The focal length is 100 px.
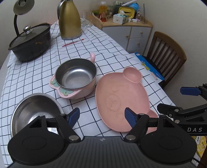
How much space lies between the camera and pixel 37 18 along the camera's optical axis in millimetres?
568

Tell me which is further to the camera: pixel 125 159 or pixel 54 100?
pixel 54 100

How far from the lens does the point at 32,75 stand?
1.126 ft

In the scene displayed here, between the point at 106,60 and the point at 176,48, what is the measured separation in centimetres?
68.6

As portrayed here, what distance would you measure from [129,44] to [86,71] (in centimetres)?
74.5

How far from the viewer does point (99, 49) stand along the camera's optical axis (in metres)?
0.46

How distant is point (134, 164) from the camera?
3.5 centimetres

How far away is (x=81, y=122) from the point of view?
0.25 metres

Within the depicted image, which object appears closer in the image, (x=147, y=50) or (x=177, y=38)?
(x=177, y=38)

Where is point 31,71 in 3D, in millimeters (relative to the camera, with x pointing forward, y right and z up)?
(359, -333, 69)

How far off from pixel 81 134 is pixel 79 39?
0.51 meters

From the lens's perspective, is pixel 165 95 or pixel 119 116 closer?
pixel 119 116

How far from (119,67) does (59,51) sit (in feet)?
1.02

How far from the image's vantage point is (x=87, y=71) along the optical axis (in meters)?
0.31

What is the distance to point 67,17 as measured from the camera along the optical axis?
16.31 inches

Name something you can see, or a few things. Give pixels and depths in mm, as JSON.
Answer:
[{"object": "large steel bowl", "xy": [33, 111], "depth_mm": 238}, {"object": "checked tablecloth", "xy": [38, 72], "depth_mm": 355}]

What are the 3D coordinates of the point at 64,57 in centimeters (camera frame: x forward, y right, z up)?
(41.0, -17.6, 13.2)

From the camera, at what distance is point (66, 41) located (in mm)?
508
